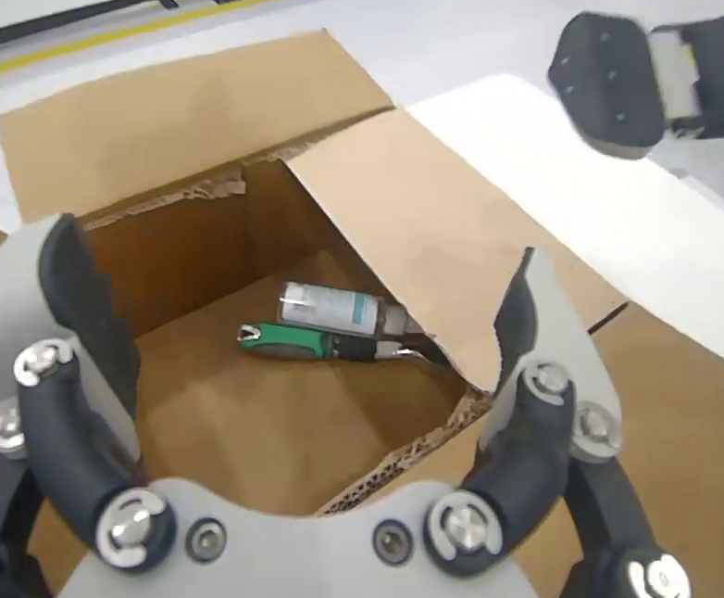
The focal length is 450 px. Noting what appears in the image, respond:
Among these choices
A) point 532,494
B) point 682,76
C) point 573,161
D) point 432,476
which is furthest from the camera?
point 573,161

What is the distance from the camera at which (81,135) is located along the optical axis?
0.289m

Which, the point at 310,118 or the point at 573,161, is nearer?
the point at 310,118

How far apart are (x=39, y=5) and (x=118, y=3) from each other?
0.367 m

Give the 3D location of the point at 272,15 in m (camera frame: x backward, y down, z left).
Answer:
(-2.035, -1.448, 0.441)

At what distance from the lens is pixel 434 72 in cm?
188.6

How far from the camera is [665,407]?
0.812 ft

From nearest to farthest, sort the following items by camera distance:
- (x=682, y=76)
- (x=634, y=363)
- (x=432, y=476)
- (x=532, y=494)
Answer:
(x=532, y=494), (x=682, y=76), (x=432, y=476), (x=634, y=363)

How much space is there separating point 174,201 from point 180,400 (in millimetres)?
176

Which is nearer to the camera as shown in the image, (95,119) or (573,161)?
(95,119)

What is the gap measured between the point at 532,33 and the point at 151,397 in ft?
8.227

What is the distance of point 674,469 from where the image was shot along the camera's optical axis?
0.760ft

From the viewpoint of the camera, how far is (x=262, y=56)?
0.361m

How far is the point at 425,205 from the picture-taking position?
1.039 ft

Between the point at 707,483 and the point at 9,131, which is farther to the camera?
the point at 9,131

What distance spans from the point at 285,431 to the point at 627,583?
32.5cm

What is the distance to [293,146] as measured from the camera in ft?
1.110

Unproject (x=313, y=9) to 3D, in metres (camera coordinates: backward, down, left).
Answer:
(-2.103, -1.509, 0.237)

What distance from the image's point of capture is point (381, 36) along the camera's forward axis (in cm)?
201.2

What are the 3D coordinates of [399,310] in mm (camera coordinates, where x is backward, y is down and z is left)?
(-411, 9, -33)

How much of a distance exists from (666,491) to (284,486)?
24.6 centimetres

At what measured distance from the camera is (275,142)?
1.077 ft

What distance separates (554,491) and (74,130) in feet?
1.174
